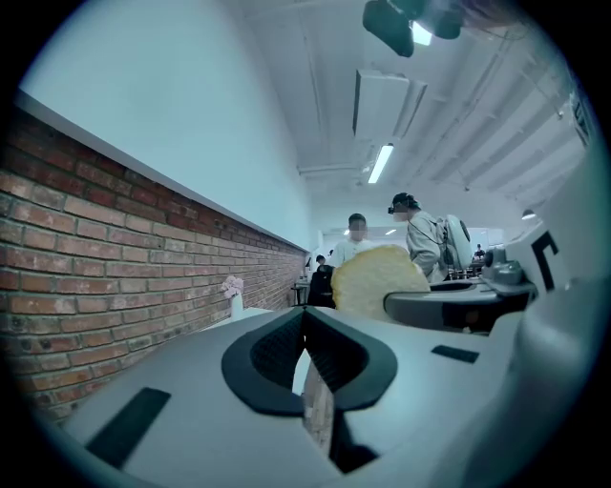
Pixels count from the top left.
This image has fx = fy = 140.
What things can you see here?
Black gripper jaws, a pale yellow bread-like piece, a brick wall, pink flowers in a white vase, people and ceiling lights.

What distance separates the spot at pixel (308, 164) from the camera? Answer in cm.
274.0 cm.

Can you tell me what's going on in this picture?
A wide, round-edged view from a robot's gripper shows a room with a brick wall, a pale yellow bread-like piece beside another gripper, and several people in the background.

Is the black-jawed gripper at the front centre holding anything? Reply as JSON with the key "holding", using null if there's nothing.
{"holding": null}

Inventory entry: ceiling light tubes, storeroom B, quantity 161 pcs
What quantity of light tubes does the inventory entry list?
161 pcs

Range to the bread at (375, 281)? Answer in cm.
14.4 cm.

